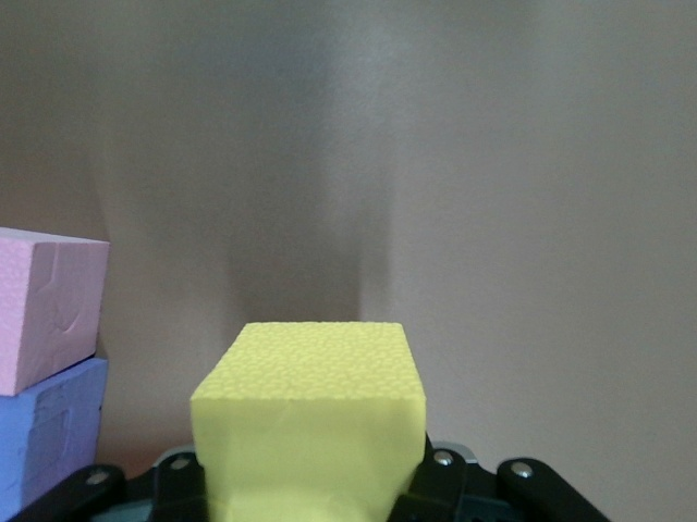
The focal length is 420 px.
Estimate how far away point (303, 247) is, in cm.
23.2
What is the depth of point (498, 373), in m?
0.243
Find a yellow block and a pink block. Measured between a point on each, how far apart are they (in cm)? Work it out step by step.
Yellow block: at (308, 415), depth ≈ 10.6 cm
Pink block: at (51, 274), depth ≈ 17.3 cm
Offset across the image ≈ 11.8 cm
Depth offset = 17.3 - 10.6 = 6.7 cm
Straight-line distance = sqrt(offset across the image^2 + depth offset^2) = sqrt(11.8^2 + 6.7^2) = 13.6 cm
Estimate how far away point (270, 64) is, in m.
0.229
